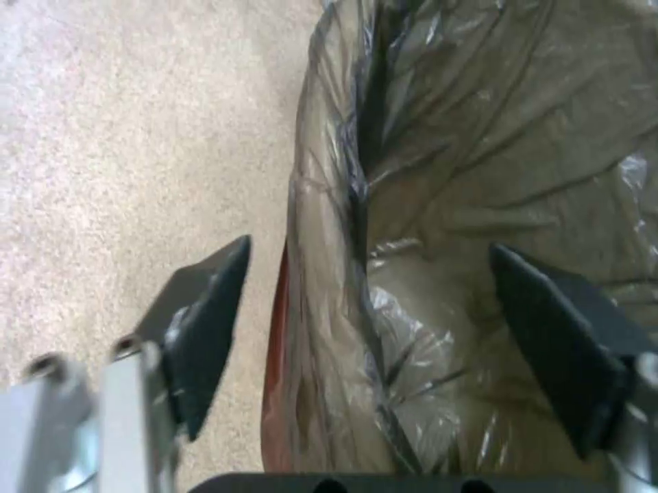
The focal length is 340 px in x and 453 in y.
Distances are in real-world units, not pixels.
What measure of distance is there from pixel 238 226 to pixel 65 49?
20.1 cm

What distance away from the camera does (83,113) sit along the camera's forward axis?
0.969 feet

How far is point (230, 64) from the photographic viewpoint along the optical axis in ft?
1.19

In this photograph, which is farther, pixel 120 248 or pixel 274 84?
pixel 274 84

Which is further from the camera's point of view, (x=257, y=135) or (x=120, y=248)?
(x=257, y=135)

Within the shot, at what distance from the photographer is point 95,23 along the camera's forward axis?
323 mm

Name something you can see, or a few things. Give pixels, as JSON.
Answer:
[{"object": "crinkly liner", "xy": [480, 157]}]

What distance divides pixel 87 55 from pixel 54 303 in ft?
0.59

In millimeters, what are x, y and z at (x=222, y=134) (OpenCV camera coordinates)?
(-108, -86, 335)

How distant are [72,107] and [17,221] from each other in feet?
0.29

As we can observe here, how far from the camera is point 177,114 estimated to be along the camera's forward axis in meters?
0.33

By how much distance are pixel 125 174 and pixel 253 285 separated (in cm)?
13.3

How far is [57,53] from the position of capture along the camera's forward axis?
0.30 meters

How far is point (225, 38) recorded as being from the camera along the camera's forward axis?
0.37 meters

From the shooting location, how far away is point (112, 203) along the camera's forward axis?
0.923 ft

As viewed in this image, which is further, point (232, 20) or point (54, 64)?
point (232, 20)

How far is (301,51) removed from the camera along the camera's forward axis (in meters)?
0.40

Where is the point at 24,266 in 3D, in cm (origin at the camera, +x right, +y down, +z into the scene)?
(-23.0, 1.0, 24.9)
